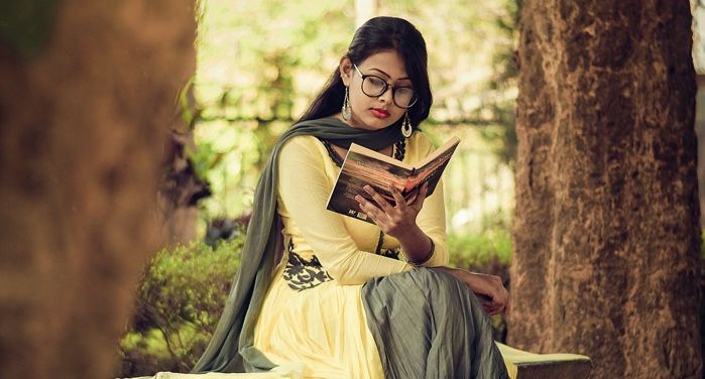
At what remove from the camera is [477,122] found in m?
12.9

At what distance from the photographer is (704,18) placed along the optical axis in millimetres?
13705

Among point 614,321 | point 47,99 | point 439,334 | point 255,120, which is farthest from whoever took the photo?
point 255,120

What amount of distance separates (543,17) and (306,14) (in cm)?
1579

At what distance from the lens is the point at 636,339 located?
6.82 m

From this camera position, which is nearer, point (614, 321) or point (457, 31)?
point (614, 321)

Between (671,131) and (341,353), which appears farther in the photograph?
(671,131)

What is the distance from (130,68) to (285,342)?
4.16 m

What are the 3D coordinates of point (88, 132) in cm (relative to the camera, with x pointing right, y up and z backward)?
(-12, 3, -78)

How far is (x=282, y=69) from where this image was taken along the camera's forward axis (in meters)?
22.6

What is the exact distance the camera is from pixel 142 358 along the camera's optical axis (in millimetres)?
7043

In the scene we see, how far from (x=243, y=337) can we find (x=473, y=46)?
17.8m

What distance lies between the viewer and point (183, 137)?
29.1ft

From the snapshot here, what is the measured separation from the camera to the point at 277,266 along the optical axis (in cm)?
529

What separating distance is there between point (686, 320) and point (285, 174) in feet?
8.73

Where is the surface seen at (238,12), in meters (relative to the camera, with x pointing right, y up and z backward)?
(-1.61, 2.51, -23.31)

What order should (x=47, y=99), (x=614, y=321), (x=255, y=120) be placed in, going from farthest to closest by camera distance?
(x=255, y=120), (x=614, y=321), (x=47, y=99)

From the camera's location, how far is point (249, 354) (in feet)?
16.3

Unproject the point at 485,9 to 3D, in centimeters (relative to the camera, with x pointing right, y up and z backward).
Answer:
(178, 240, -2198)

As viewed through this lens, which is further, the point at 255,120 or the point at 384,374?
the point at 255,120

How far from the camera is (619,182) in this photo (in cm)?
682

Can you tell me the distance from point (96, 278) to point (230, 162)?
1393 cm

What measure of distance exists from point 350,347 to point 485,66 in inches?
636
